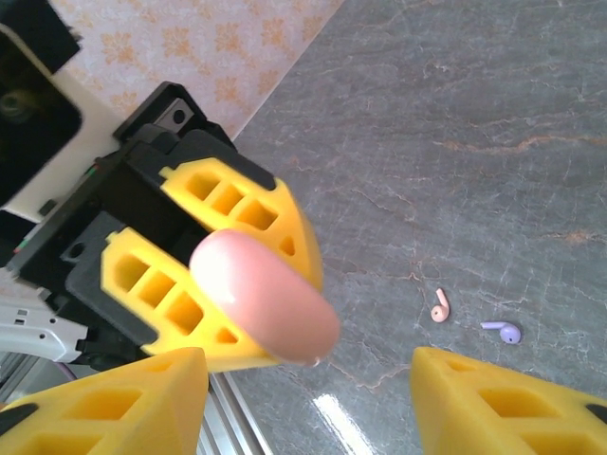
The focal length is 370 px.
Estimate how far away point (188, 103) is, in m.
0.160
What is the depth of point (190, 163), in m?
0.130
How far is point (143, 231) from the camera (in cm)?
15.1
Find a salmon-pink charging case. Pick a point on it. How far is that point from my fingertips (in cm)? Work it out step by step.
Where the fingertips would meet: pixel (308, 363), depth ~ 9.3 cm
Salmon-pink charging case: pixel (260, 293), depth ~ 9.6 cm
Forward = object depth - fingertip depth = 9.6 - 9.3 = 0.3 cm
Right of the fingertips ~ -1.2 cm
Down from the fingertips ~ -1.7 cm
Straight-line distance = sqrt(forward**2 + right**2 + down**2) = sqrt(0.3**2 + (-1.2)**2 + (-1.7)**2) = 2.1 cm
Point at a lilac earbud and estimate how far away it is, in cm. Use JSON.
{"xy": [508, 332], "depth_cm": 31.8}
